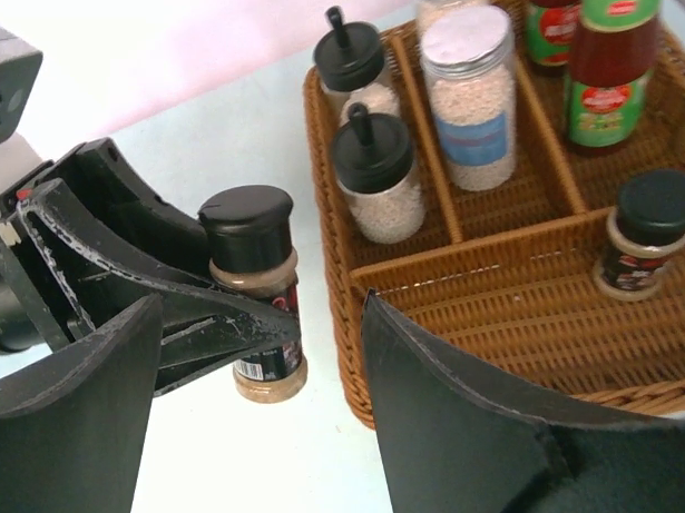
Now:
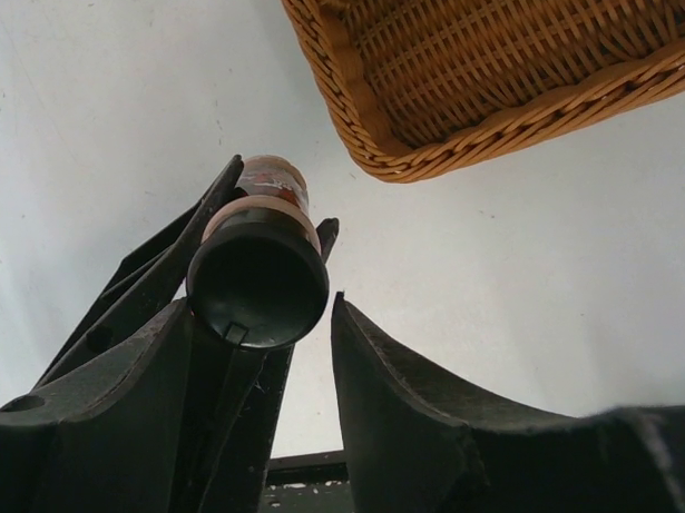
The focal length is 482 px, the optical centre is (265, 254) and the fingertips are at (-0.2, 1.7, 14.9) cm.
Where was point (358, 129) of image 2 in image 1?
[357, 378]
